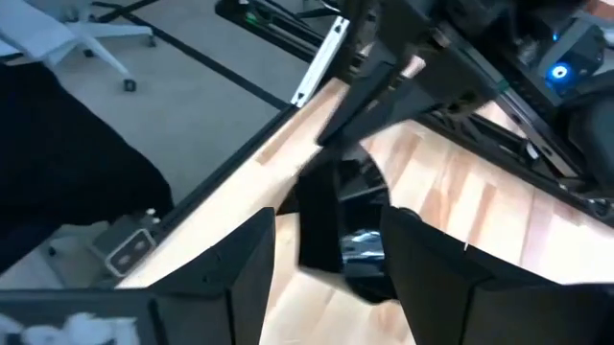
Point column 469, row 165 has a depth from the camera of 0.490 metres.
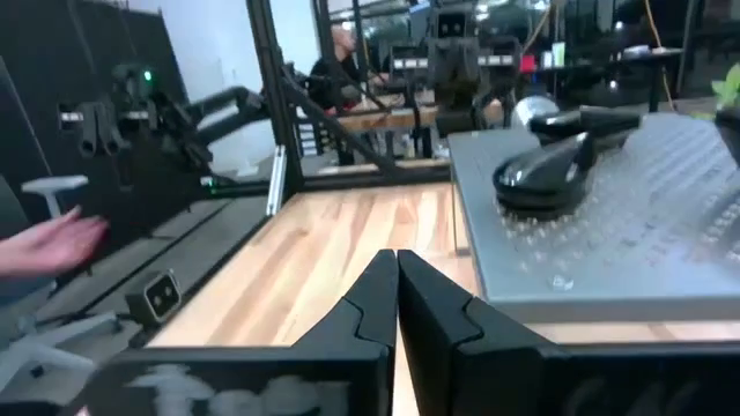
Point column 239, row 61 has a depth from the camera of 3.845 metres.
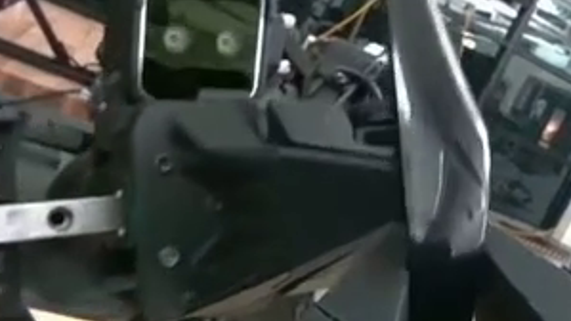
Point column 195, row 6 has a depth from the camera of 0.215 metres.
